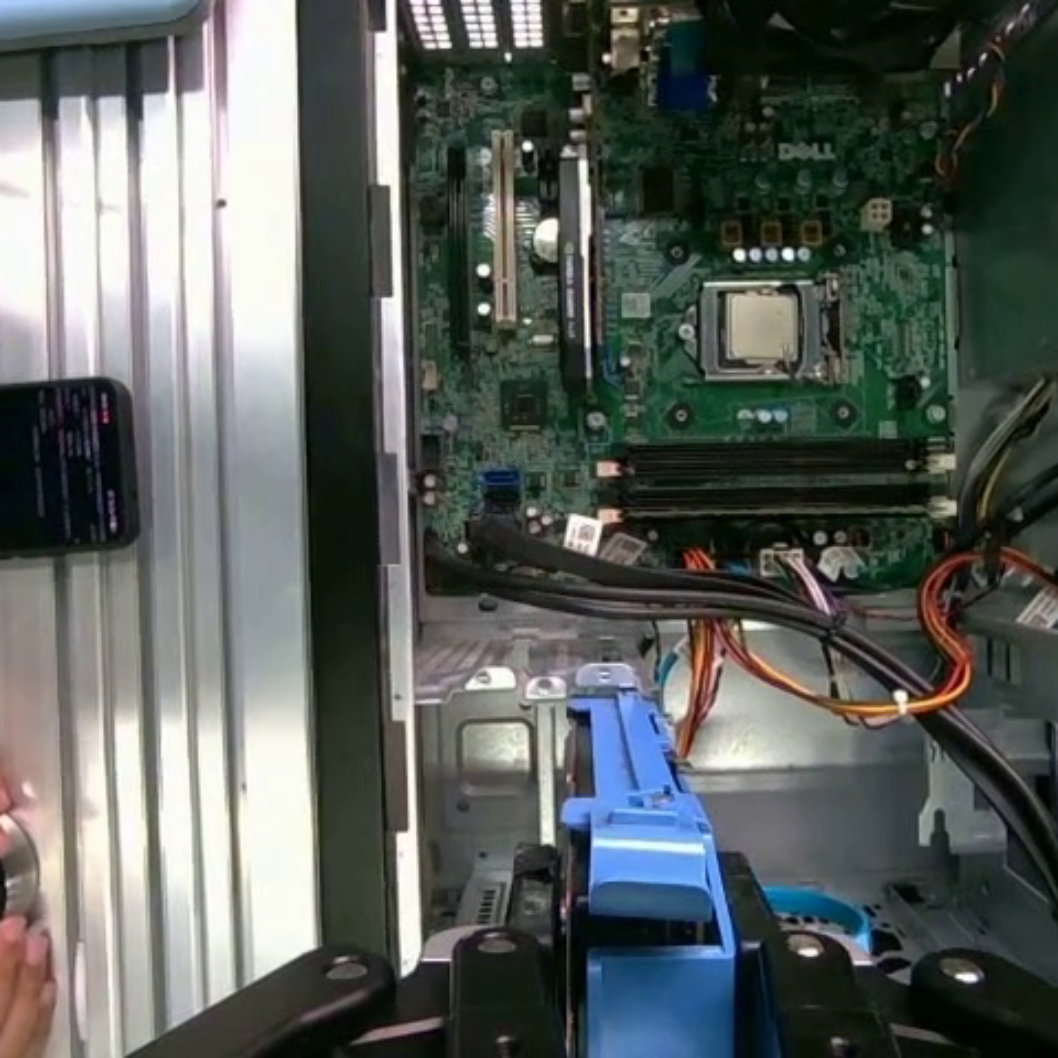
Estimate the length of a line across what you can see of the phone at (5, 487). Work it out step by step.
Real size ≈ 7.9 cm
Edges: (0, 385), (10, 557)
Size in pixels = √((10 - 0)² + (557 - 385)²) = 172 px
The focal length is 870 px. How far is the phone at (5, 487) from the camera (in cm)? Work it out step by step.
Depth = focal length · real size / size in pixels = 870 · 7.9 / 172 = 40.0 cm
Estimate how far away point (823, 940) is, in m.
0.109
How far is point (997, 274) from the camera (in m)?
0.372
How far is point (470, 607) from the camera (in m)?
0.407
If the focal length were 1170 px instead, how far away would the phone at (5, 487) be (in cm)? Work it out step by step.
Depth = focal length · real size / size in pixels = 1170 · 7.9 / 172 = 53.7 cm
